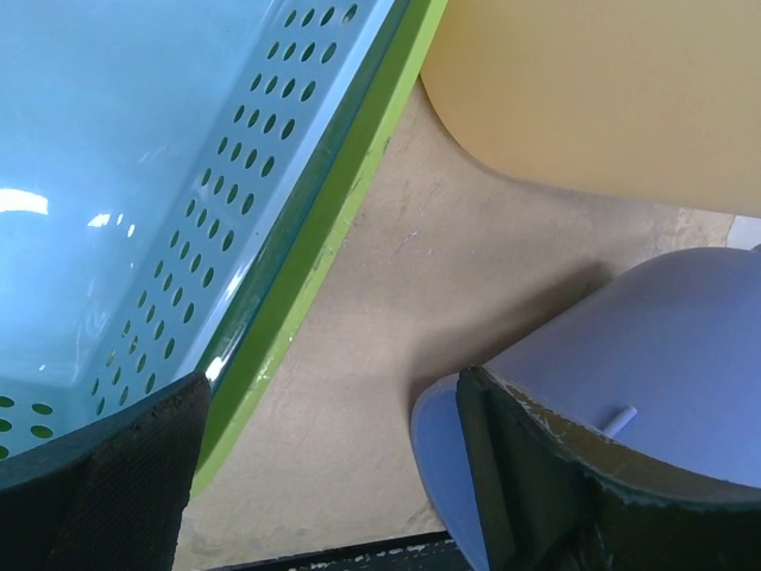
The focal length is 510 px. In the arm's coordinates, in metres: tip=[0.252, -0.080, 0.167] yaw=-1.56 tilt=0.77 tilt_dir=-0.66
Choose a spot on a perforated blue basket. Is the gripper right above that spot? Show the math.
Perforated blue basket: at (89, 133)
Where the gripper would land: (220, 284)
Gap right in the picture ~ -0.050 m
Gap up in the picture ~ 0.071 m
Picture right, in the arm's axes = (cos(yaw), sin(yaw)) = (cos(-1.56), sin(-1.56)) = (0.011, -1.000)
Picture up, in the arm's axes = (-sin(yaw), cos(yaw)) = (1.000, 0.011)
Move = gap right * picture right + gap up * picture up = -0.050 * (0.011, -1.000) + 0.071 * (1.000, 0.011) = (0.070, 0.051) m
New position = tip + move = (0.252, -0.080) + (0.070, 0.051) = (0.322, -0.029) m
Length of the move = sqrt(0.070**2 + 0.051**2) = 0.087 m
Lined up (within 0.02 m)? 0.087 >= 0.02, so no
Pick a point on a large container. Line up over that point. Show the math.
Large container: at (706, 356)
Where the gripper would land: (220, 284)
Gap right in the picture ~ 0.239 m
Gap up in the picture ~ -0.046 m
Picture right, in the arm's axes = (cos(yaw), sin(yaw)) = (cos(-1.56), sin(-1.56)) = (0.011, -1.000)
Picture up, in the arm's axes = (-sin(yaw), cos(yaw)) = (1.000, 0.011)
Move = gap right * picture right + gap up * picture up = 0.239 * (0.011, -1.000) + (-0.046) * (1.000, 0.011) = (-0.043, -0.240) m
New position = tip + move = (0.252, -0.080) + (-0.043, -0.240) = (0.209, -0.320) m
Length of the move = sqrt((-0.043)**2 + (-0.240)**2) = 0.244 m
Lined up before the move (within 0.02 m)? 0.244 >= 0.02, so no
